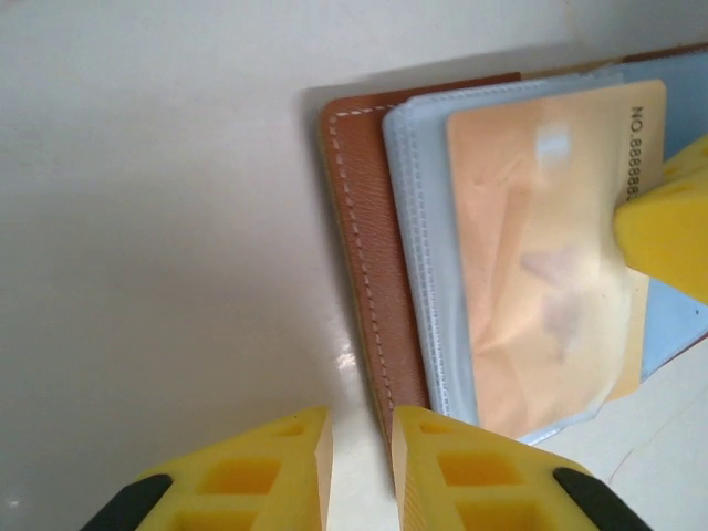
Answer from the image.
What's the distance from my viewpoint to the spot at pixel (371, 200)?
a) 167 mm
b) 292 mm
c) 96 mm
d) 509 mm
c

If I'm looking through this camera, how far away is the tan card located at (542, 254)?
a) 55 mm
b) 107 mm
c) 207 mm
b

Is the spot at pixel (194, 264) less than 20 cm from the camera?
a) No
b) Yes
b

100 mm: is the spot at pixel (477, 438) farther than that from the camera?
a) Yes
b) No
b

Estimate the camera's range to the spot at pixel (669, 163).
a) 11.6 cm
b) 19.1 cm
a

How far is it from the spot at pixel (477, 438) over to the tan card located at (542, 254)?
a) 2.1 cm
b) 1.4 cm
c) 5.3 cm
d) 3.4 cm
c

